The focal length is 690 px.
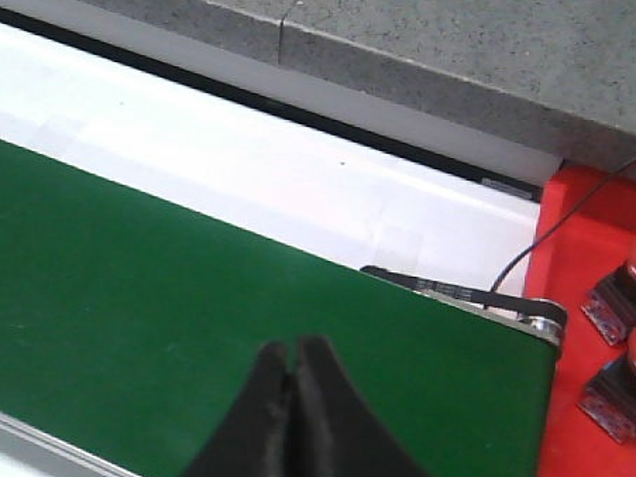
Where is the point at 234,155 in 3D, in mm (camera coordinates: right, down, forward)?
(-65, -64, 535)

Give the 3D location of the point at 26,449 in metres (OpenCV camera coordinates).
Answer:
(-0.162, 0.117, 0.388)

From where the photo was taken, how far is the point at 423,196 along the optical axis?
52.8cm

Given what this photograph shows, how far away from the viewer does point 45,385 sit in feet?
1.104

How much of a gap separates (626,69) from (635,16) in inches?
2.83

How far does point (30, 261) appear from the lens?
1.237ft

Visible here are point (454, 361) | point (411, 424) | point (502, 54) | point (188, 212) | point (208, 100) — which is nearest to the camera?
point (411, 424)

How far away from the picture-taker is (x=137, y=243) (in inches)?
15.40

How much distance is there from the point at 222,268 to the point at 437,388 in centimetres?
13.1

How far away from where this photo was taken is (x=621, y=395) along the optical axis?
15.78 inches

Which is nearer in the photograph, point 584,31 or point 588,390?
point 588,390

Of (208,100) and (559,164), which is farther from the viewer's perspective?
(208,100)

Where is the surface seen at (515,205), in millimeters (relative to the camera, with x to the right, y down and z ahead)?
(148, -25, 531)

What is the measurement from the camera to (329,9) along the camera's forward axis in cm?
50.1

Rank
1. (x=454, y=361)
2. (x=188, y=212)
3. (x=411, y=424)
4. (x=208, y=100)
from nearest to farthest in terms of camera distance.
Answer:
(x=411, y=424) < (x=454, y=361) < (x=188, y=212) < (x=208, y=100)

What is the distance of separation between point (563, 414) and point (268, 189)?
24.7 cm

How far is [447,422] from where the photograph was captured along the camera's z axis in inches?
13.70

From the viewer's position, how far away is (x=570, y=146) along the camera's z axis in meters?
0.477

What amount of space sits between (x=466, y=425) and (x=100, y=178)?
249mm

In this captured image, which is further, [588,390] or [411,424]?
[588,390]

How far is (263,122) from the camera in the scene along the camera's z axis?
56.1 centimetres

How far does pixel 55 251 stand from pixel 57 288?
2.4cm

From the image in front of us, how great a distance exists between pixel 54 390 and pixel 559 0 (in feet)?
1.478
